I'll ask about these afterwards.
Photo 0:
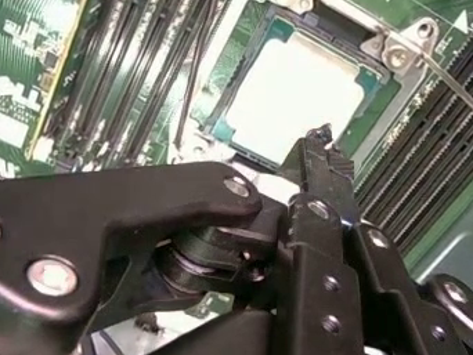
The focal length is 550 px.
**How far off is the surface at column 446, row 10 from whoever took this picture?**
Roughly 19.1 cm

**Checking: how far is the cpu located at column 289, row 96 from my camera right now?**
Roughly 20.4 cm

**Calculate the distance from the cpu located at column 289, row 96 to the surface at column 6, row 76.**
Roughly 11.0 cm

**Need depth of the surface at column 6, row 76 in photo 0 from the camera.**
Roughly 21.9 cm

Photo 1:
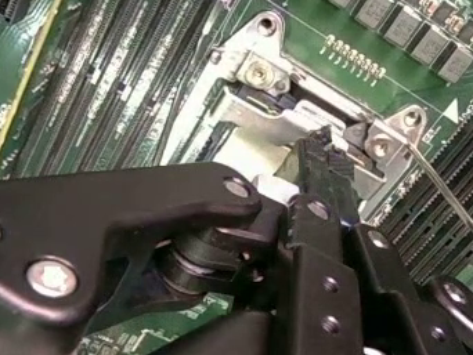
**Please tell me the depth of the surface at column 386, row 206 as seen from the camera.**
Roughly 19.2 cm

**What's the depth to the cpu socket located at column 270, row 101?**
Roughly 17.3 cm

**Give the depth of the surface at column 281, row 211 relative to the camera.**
Roughly 12.9 cm

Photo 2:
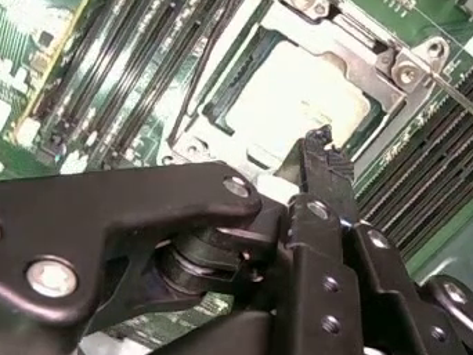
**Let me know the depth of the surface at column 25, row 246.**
Roughly 7.6 cm

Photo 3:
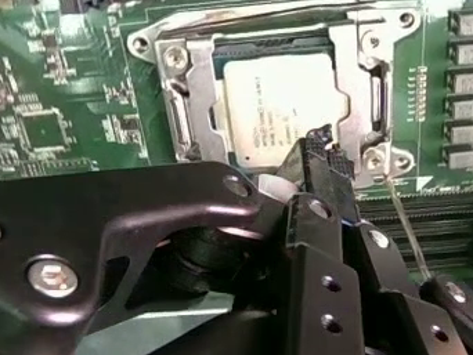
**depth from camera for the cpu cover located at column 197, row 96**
Roughly 20.1 cm

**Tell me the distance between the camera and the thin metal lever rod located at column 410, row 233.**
Roughly 22.8 cm

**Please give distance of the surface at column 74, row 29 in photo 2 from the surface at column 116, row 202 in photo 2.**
Roughly 12.2 cm

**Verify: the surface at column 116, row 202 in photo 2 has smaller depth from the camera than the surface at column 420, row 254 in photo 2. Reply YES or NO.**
YES

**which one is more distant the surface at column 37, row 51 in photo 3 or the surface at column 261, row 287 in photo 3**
The surface at column 37, row 51 in photo 3

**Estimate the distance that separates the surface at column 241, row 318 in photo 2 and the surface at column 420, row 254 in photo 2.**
Roughly 16.6 cm

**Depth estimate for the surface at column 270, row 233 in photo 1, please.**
Roughly 11.8 cm

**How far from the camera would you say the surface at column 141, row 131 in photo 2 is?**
Roughly 21.5 cm

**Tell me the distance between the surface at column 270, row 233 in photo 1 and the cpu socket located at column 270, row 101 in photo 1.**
Roughly 6.6 cm

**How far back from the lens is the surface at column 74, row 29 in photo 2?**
Roughly 19.7 cm

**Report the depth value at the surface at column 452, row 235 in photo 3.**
Roughly 22.8 cm

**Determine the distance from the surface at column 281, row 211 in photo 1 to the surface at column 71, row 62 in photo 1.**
Roughly 8.6 cm

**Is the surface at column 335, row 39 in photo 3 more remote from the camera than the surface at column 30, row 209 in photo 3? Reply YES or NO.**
YES

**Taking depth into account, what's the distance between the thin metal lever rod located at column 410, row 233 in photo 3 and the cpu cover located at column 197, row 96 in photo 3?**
Roughly 10.6 cm

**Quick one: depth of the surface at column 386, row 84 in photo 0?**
Roughly 20.7 cm

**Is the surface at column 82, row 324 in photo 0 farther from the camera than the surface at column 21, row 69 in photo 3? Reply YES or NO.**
NO

